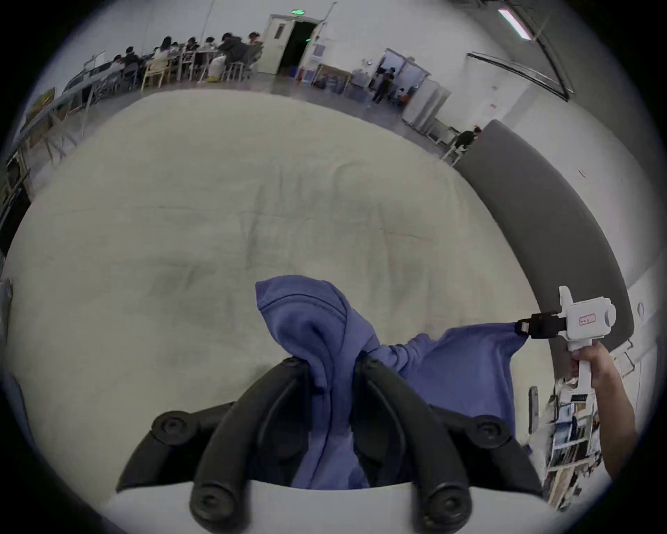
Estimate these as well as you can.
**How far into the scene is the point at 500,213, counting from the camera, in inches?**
32 in

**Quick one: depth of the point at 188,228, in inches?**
9 in

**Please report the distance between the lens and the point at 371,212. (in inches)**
15 in

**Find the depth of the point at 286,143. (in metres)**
0.42 m

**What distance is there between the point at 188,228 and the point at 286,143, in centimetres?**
33 cm

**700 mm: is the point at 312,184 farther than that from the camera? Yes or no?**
no

